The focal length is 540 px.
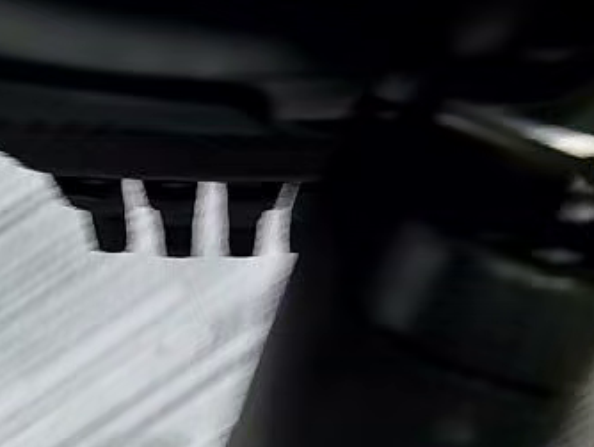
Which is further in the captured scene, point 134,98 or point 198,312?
point 198,312

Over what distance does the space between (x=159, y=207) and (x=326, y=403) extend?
93mm

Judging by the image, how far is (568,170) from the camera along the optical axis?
5.5cm

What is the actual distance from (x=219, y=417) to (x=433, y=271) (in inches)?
23.45

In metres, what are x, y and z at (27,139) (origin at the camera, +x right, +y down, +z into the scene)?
(-0.032, -0.010, 0.064)

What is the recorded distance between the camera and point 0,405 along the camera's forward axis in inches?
22.99

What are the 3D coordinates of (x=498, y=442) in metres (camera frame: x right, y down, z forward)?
(0.021, 0.023, 0.057)

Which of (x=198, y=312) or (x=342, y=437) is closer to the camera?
(x=342, y=437)

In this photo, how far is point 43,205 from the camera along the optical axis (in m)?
0.682

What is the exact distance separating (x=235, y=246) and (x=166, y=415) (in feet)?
1.617

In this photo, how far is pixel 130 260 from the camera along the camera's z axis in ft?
2.169

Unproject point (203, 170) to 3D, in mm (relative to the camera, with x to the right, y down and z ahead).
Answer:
(-15, -8, 88)

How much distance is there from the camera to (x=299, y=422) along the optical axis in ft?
0.192

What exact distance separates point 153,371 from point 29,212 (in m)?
0.269

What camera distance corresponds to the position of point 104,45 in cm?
4.8

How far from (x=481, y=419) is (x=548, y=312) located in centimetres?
1.4

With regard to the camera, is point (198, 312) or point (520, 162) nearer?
point (520, 162)

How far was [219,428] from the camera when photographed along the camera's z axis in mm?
591

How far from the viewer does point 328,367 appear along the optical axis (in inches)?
2.21

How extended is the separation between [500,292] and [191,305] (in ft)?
2.045

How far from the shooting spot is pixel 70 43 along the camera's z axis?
1.91 inches
